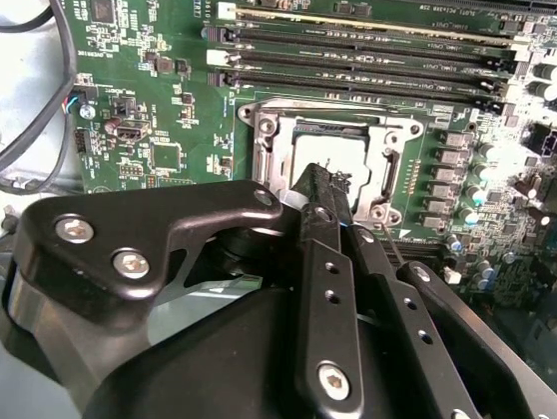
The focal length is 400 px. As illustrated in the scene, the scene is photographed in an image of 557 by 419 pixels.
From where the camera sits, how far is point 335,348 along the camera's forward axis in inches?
2.77

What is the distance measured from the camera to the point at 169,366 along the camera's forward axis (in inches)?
2.46

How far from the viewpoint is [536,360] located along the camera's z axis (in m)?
0.225

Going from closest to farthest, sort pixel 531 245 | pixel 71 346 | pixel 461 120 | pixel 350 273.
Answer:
pixel 71 346
pixel 350 273
pixel 461 120
pixel 531 245

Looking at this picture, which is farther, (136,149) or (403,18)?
(136,149)

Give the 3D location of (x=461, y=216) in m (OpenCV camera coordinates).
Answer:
(0.112, 0.004, 0.237)

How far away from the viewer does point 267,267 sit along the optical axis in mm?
116

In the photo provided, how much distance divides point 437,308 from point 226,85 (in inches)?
6.24

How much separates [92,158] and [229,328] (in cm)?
19.4

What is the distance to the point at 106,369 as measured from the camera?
0.065 m

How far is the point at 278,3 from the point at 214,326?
0.561 ft

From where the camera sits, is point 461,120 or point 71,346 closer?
point 71,346

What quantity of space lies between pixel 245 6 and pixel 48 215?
0.511ft

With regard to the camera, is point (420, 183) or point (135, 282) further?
point (420, 183)

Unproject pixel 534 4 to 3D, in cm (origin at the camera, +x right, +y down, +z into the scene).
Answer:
(12.2, -9.8, 18.3)

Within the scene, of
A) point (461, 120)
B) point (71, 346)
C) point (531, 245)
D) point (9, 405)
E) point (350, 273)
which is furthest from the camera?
point (531, 245)

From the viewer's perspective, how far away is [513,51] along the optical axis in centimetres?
19.3

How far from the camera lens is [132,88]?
0.704 ft

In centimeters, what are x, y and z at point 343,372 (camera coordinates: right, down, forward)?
(1.1, 2.8, 6.6)

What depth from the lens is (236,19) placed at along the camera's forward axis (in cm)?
19.1

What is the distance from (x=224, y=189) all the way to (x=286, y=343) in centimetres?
4.9

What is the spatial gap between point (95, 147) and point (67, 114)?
0.036 metres

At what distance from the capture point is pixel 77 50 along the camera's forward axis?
0.207 metres
